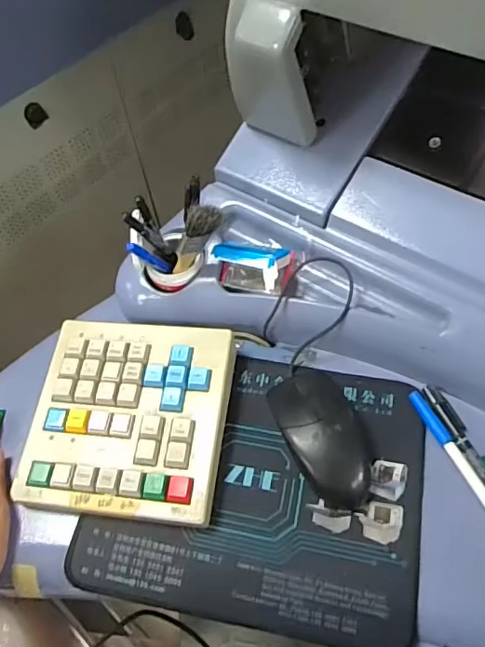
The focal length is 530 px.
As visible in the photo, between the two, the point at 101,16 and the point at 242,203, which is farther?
the point at 101,16

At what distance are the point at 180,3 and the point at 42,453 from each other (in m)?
0.811

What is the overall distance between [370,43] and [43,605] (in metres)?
0.598

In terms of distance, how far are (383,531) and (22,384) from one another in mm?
349

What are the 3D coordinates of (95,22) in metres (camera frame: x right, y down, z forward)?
(-0.236, -0.482, 0.830)

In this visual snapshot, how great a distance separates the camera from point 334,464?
399 mm

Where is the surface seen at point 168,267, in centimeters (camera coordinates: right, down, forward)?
(-6.8, -5.2, 48.6)

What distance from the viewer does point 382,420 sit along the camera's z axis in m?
0.438

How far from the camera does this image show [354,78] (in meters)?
0.469

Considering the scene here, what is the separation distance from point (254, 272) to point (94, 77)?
0.610 metres

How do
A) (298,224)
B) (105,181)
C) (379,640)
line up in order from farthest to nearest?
(105,181) > (298,224) > (379,640)

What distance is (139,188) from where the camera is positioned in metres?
1.049

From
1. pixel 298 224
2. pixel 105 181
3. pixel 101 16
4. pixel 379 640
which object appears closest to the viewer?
pixel 379 640

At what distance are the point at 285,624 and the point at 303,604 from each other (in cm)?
1.9

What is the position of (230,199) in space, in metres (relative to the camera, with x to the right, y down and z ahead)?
(-0.011, -0.117, 0.495)

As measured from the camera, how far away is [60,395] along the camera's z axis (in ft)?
1.468

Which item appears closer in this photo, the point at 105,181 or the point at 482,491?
the point at 482,491

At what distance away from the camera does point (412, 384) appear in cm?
44.9

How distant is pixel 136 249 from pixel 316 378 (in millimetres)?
184

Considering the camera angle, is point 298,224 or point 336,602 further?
point 298,224

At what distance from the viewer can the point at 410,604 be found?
37.1 centimetres

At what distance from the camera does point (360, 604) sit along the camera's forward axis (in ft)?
1.224

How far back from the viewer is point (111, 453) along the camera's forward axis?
1.373 ft
